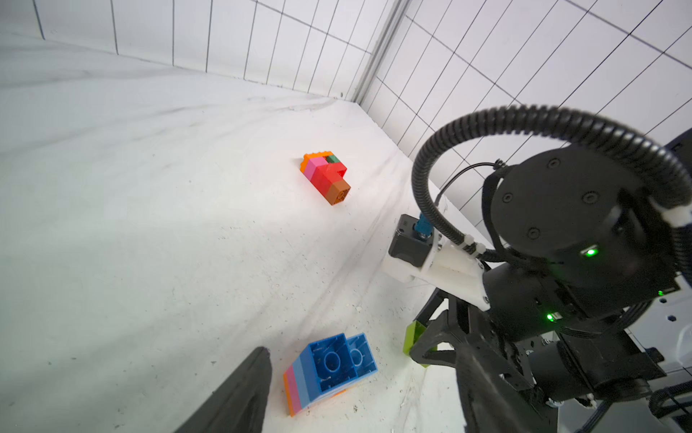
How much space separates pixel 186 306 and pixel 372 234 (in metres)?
0.263

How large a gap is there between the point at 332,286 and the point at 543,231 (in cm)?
22.6

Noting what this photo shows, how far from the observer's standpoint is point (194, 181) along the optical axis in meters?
0.295

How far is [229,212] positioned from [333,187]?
155 mm

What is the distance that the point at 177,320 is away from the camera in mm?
201

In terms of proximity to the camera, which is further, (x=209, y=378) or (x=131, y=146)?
(x=131, y=146)

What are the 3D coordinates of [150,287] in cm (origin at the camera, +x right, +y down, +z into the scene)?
(-17.7, 5.6, 20.6)

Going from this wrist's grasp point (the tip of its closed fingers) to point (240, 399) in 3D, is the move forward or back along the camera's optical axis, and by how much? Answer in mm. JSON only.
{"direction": "back", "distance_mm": 21}

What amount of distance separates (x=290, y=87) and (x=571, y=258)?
2.266 feet

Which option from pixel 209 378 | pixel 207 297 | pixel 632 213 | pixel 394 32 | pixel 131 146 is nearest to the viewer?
pixel 632 213

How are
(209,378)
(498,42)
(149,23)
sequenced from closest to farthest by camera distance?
(209,378) < (149,23) < (498,42)

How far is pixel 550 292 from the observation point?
16.9 centimetres

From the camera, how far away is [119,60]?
14.33 inches

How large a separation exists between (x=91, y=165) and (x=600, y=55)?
810 millimetres

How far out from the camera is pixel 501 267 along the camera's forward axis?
0.673 feet

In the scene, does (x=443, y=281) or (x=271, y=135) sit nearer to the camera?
(x=443, y=281)

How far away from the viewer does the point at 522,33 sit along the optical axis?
1.758ft

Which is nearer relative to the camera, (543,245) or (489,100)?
(543,245)

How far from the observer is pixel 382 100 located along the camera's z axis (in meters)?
0.777

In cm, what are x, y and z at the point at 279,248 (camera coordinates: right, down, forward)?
(-9.6, 3.5, 29.5)

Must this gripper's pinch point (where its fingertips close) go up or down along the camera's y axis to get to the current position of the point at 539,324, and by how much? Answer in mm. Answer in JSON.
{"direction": "down", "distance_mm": 22}

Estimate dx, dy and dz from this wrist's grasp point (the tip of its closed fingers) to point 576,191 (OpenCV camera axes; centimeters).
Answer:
(10.6, -6.2, 2.3)

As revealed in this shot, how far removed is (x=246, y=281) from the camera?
249mm

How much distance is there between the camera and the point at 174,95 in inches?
14.81

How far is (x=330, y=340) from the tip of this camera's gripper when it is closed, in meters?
0.098

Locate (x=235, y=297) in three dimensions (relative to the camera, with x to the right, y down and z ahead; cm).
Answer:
(-11.8, 7.3, 23.5)

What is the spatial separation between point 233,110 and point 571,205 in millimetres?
479
